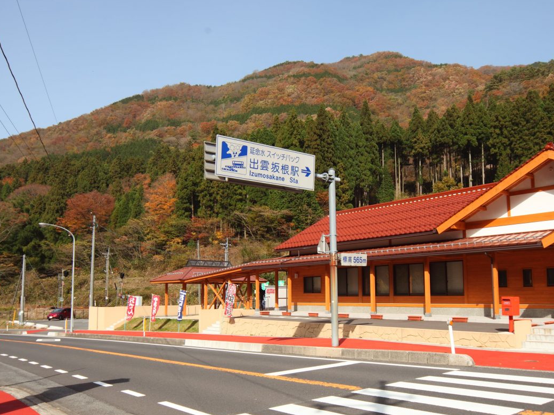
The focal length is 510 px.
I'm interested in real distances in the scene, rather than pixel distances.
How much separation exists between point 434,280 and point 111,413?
17.6m

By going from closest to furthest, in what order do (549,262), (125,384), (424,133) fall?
1. (125,384)
2. (549,262)
3. (424,133)

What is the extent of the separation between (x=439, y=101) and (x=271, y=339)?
2703 inches

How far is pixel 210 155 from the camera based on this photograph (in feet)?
44.7

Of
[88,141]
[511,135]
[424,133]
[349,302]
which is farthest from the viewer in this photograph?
[88,141]

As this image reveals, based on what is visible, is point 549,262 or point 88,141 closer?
point 549,262

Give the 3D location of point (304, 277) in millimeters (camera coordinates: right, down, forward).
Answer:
(1582, 4038, 28688)

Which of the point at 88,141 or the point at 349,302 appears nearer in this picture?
the point at 349,302

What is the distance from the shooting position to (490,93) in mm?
71554

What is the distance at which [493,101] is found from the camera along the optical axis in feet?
203

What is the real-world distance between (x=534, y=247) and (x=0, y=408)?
1693 cm

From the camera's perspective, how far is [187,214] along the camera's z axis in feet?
188

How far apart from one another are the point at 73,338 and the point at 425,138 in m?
43.4

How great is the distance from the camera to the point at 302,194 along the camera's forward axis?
48.8m

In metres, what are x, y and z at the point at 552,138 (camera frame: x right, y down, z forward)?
(25.02, -6.18, 45.76)

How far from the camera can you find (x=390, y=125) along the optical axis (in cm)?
6559

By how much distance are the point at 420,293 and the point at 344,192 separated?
86.0 feet

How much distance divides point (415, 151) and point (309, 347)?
158 ft

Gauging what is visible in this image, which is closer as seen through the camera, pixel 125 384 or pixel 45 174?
pixel 125 384

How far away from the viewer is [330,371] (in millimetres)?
11757

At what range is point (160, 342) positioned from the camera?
24.2 meters

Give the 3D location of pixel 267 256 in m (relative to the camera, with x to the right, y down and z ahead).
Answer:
(-0.87, 4.85, 48.96)

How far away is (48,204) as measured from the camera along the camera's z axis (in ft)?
215
